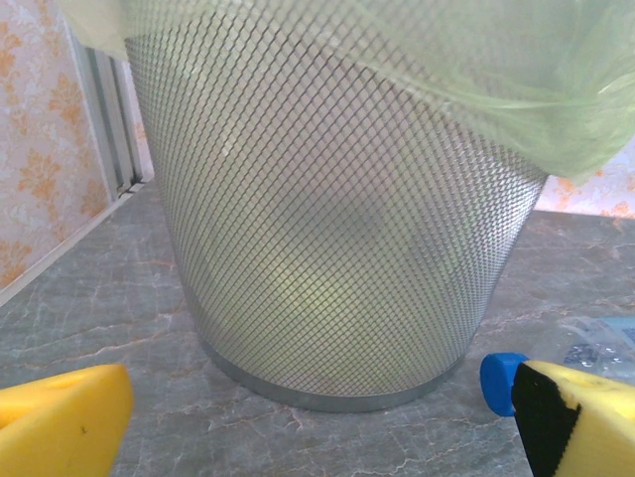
Please tell me the depth of the spot at <511, 104> as seen from the camera.
1) 66 mm
2) 118 mm
3) 36 mm
2)

Please tell me the depth of the spot at <516, 231> as seen from the camera.
1) 911 mm
2) 535 mm
3) 314 mm
4) 185 mm
4)

Please tell me the depth of the spot at <109, 207> as seen from the camera.
1) 510 mm
2) 1106 mm
1)

Please tell me the depth of the spot at <354, 434> as seen from the camera.
1) 372 mm
2) 661 mm
3) 210 mm
3)

Please tell me the depth of the spot at <306, 262> as seen from the camera.
1) 162 mm
2) 60 mm
3) 98 mm
1)

Please tell me the depth of the spot at <379, 431> as seen from the camera.
1) 211 mm
2) 583 mm
3) 351 mm
4) 968 mm
1)

Depth reading at the spot at <211, 93>?
1) 286 mm
2) 133 mm
3) 617 mm
2)

